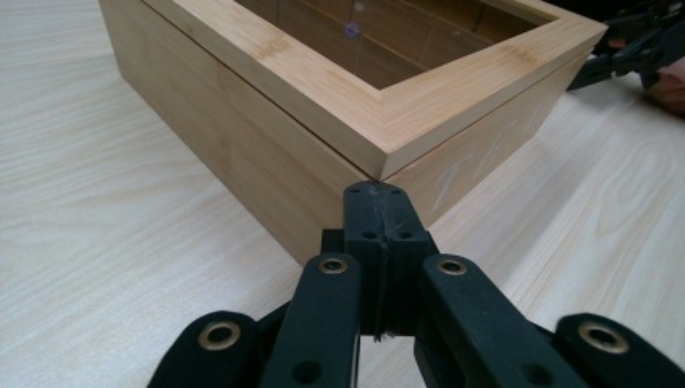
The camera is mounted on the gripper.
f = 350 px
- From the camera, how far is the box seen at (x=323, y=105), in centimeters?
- It's 11.1 centimeters away.
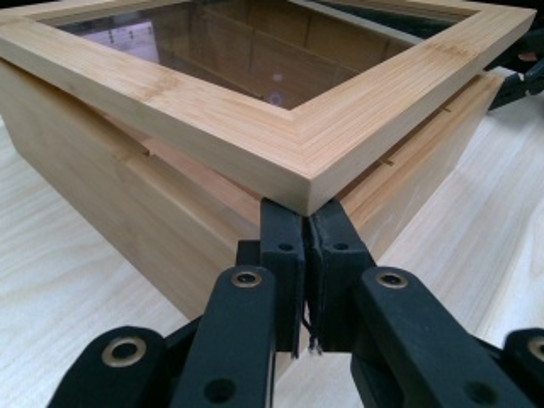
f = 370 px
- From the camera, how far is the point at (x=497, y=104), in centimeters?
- It's 35.3 centimeters away.
